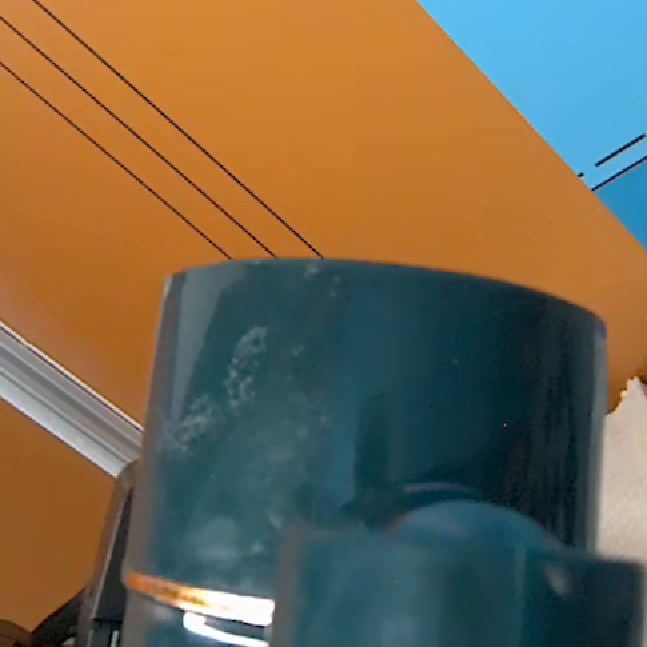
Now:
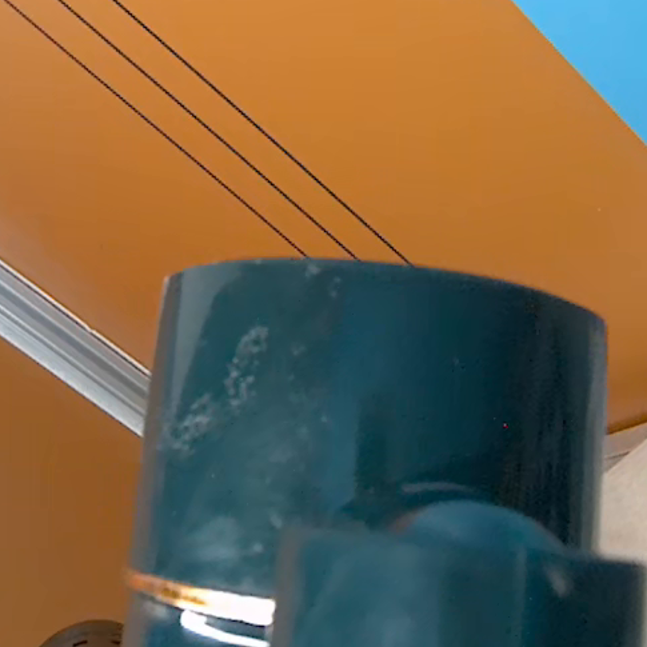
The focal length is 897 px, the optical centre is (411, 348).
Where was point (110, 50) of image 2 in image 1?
[48, 66]
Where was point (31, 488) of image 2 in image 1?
out of view
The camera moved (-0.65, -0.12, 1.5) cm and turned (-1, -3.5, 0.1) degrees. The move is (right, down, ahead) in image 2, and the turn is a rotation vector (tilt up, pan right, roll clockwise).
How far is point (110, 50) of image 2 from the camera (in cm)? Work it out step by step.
Same point in image 1: (48, 66)
Lens distortion: small, but non-square pixels can throw off triangulation
Depth by eye ≈ 59.6 cm
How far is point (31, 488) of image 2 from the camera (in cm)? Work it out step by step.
Same point in image 1: out of view, so can't triangulate
Depth by eye ≈ 86.3 cm
